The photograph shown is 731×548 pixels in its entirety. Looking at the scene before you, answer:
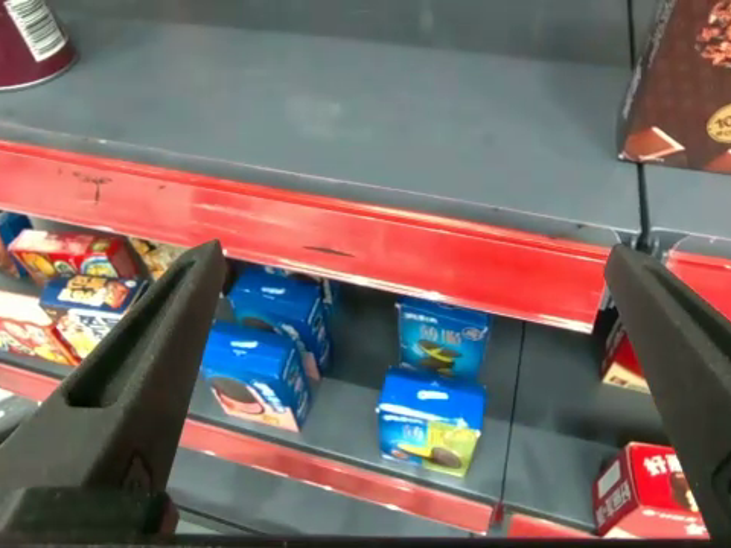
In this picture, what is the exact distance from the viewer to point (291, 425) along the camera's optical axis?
0.565m

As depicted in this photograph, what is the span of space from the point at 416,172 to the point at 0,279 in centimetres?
78.7

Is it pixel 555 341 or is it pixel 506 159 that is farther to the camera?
pixel 555 341

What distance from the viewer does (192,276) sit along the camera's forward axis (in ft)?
0.347

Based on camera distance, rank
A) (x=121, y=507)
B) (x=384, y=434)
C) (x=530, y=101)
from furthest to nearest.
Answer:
1. (x=384, y=434)
2. (x=530, y=101)
3. (x=121, y=507)

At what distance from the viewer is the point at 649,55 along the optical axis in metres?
0.199

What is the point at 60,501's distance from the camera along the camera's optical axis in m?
0.062

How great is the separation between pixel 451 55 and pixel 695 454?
278 mm

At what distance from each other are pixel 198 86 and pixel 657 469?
1.533 ft

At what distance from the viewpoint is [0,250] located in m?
0.741

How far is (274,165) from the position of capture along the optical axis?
248mm

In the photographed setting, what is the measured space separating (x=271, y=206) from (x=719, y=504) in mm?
206

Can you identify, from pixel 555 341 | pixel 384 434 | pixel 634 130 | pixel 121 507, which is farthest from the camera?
pixel 555 341

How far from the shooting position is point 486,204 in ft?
0.727

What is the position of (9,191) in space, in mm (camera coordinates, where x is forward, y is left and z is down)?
(290, 203, -48)

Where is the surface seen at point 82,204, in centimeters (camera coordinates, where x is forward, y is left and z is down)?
(28.0, 15.6, -3.8)

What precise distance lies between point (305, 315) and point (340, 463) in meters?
0.171

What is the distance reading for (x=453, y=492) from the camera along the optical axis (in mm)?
527

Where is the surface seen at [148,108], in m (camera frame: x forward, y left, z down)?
(0.289, 0.125, -0.095)

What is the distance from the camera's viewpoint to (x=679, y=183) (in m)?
0.220

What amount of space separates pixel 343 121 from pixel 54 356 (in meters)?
0.567

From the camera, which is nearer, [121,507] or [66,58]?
[121,507]

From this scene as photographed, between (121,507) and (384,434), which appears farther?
(384,434)
